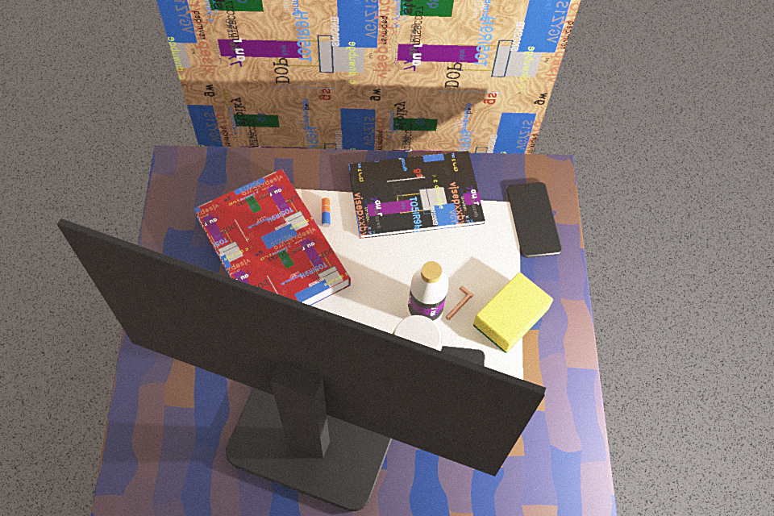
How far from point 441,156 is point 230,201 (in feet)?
1.218

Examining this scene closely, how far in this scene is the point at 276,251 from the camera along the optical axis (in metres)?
1.310

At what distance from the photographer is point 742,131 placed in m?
2.392

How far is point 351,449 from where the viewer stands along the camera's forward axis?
118.1cm

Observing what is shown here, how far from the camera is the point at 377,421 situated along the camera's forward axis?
3.349 feet

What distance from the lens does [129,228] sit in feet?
7.142

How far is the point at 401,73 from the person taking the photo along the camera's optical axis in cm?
164.0

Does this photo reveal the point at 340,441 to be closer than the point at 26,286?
Yes

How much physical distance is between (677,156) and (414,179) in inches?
48.59

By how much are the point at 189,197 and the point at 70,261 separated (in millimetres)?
889

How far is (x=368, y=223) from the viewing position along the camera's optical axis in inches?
53.53

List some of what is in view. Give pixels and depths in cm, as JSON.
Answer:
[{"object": "hex key", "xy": [460, 303], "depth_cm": 130.0}, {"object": "sponge", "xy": [512, 312], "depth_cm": 126.0}]

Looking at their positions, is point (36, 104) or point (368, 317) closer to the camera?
point (368, 317)

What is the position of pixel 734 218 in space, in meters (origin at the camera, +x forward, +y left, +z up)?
(2.249, -0.952, 0.107)

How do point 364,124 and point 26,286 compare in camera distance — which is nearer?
point 364,124

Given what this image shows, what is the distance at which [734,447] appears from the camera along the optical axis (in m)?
1.946

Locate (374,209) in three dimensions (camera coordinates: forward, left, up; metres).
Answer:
(1.373, 0.021, 0.082)

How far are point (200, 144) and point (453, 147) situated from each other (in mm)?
573
